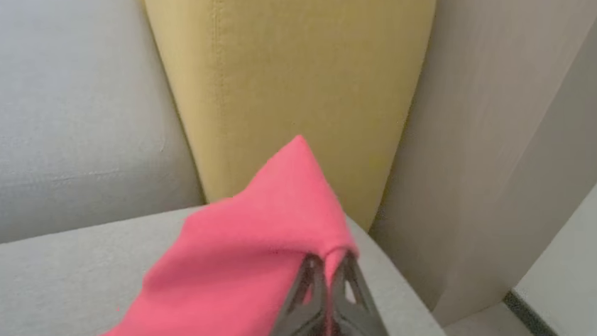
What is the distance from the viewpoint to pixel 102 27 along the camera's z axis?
0.983m

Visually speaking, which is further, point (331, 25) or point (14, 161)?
point (14, 161)

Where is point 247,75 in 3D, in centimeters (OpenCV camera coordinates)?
(-5.7, -10.3, 42.8)

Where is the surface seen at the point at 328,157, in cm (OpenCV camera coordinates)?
(4.4, -1.5, 52.3)

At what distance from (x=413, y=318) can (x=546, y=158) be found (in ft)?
0.991

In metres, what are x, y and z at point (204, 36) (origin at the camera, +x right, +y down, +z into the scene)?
(-0.105, -0.145, 0.433)

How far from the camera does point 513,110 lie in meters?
0.416

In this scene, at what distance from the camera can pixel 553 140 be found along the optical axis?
0.414 metres

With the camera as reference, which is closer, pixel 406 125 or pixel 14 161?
pixel 14 161

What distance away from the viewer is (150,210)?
1.731 ft

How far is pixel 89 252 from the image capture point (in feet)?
1.047

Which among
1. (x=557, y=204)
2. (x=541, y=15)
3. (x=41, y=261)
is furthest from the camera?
(x=557, y=204)

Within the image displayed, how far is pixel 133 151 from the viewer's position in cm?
53.8

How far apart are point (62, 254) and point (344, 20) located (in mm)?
370

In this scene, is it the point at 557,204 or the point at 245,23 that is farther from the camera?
the point at 557,204

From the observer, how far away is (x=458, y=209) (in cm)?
51.2

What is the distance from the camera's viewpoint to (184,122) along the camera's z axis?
59.7 centimetres

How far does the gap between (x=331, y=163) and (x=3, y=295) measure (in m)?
0.398

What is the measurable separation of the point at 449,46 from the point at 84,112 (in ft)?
1.833

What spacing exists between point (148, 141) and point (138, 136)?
0.016 m

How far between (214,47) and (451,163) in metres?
0.354

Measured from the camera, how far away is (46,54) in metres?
0.786

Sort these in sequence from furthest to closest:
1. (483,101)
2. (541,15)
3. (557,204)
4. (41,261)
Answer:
1. (557,204)
2. (483,101)
3. (541,15)
4. (41,261)
